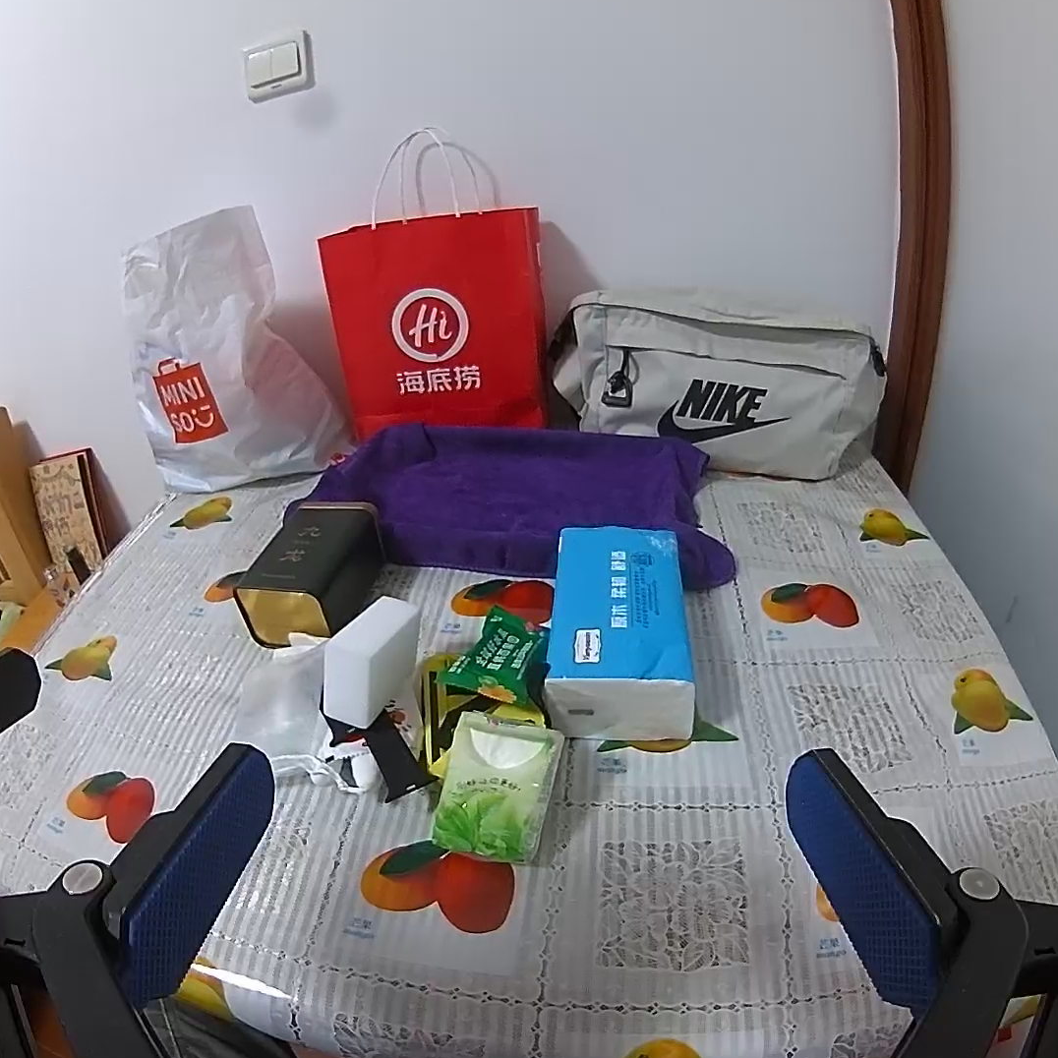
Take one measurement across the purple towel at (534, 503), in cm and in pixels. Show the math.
Actual size ≈ 36.1 cm
Edges: (315, 488), (696, 514)
Apparent size = √((696 − 315)² + (514 − 488)²) = 382 px
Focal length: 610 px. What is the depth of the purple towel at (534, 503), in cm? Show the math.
Distance from the camera = focal length × actual size ÷ apparent size = 610 × 36.1 ÷ 382 = 57.6 cm
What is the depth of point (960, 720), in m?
0.339
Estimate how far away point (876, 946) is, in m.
0.068
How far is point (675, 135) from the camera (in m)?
0.570
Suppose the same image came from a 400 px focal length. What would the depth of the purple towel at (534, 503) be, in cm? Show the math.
Distance from the camera = focal length × actual size ÷ apparent size = 400 × 36.1 ÷ 382 = 37.8 cm
